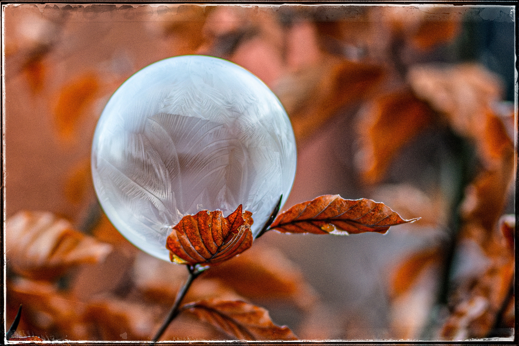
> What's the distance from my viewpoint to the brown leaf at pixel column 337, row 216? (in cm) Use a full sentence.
The brown leaf at pixel column 337, row 216 has a depth from the camera of 16.2 cm.
